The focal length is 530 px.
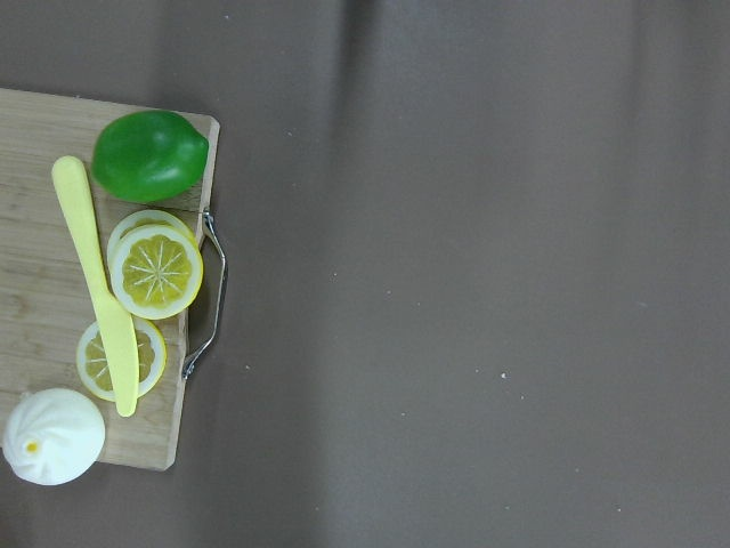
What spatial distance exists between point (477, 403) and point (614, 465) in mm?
104

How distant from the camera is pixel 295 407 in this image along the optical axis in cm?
36.6

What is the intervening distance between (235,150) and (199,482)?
23.2 cm

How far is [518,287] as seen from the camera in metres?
0.365

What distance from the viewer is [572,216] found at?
1.194 feet

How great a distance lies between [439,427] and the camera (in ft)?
1.200

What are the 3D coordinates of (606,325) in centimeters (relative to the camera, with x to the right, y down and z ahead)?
(16.6, 3.7, 36.5)

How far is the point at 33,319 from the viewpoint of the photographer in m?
0.350

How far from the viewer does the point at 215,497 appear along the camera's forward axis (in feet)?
1.203

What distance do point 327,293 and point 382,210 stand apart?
6.9 centimetres

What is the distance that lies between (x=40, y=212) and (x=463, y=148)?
287mm

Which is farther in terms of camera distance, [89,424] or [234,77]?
[234,77]

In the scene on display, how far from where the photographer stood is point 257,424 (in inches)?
14.42

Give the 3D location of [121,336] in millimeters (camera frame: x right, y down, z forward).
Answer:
(-158, 41, 341)

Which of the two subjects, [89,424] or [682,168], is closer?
[89,424]

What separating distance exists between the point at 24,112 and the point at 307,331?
23.8 centimetres

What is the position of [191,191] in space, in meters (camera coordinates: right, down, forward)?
(-0.116, -0.053, 0.348)

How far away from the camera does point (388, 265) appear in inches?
14.37

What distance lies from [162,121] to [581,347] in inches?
12.11

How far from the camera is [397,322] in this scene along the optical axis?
0.365m
